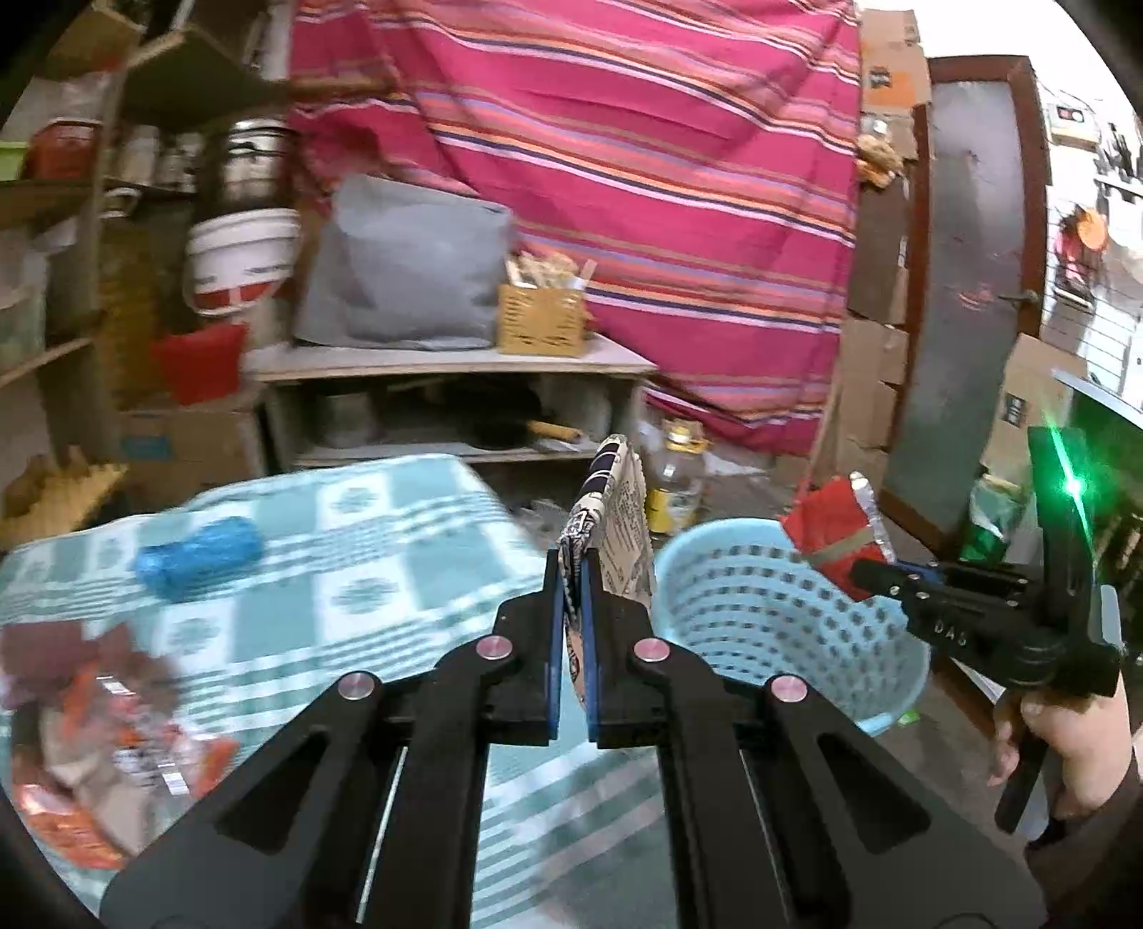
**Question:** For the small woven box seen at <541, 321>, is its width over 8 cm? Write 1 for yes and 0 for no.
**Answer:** 1

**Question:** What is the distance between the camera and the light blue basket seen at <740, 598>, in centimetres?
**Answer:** 43.1 cm.

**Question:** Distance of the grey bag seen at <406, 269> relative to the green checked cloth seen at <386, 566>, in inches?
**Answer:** 24.9 in.

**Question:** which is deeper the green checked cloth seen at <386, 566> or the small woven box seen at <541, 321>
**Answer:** The small woven box.

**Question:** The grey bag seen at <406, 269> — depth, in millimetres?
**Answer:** 757 mm.

